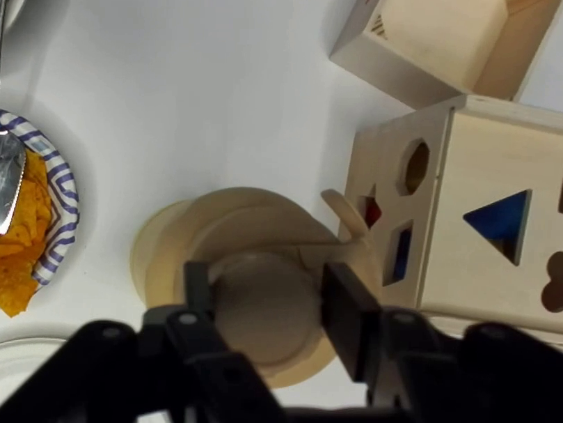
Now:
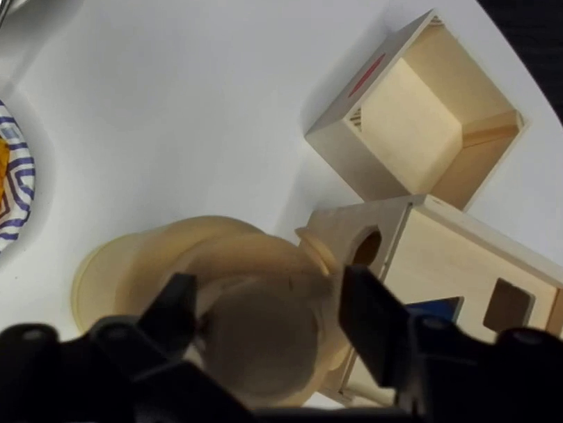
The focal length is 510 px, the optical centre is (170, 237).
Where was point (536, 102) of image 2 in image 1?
out of view
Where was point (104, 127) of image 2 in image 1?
[125, 111]
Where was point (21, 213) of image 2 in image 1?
[72, 217]
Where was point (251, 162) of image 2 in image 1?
[279, 101]
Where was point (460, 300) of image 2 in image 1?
[528, 192]
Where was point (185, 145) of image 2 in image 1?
[208, 104]
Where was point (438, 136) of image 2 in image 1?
[478, 12]
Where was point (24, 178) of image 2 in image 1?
[65, 184]
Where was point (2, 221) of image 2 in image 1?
[57, 228]
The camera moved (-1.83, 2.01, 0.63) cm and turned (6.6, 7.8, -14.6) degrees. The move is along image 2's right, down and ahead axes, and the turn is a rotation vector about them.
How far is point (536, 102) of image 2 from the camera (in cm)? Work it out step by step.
In image 1: out of view, so can't triangulate
Depth by eye: about 51.5 cm
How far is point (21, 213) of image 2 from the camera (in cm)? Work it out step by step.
In image 1: (72, 217)
Lens distortion: small
With the camera's turn undone = (72, 217) rotated by (-6.6, -7.8, 14.6) degrees = (-1, 242)
Shift in y = 242 - 213 = 29 px
Pixels from centre = 242 - 237 = 5 px
Depth = (focal length * move down - pixels from centre * move ahead) / shift = (510 * 2.01 - 5 * 0.63) / 29 = (1025.1 - 3.15) / 29 = 1021.95 / 29 = 35.2 cm
